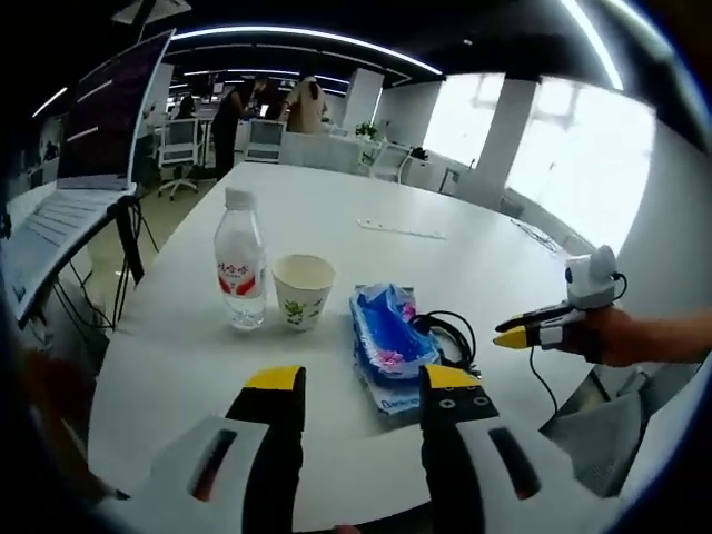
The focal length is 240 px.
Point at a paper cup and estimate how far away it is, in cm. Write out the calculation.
Pixel: (303, 277)
Endpoints: (303, 255), (303, 329)
Apparent span = 329 - 255 = 74 px
Real span: about 9.5 cm
Distance from the camera = focal length * real span / apparent span = 240 * 9.5 / 74 = 30.8 cm
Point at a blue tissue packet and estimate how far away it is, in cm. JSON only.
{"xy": [392, 350], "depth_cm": 26.1}
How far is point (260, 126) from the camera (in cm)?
213.3
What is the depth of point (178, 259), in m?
0.324
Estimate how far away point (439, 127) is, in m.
3.757
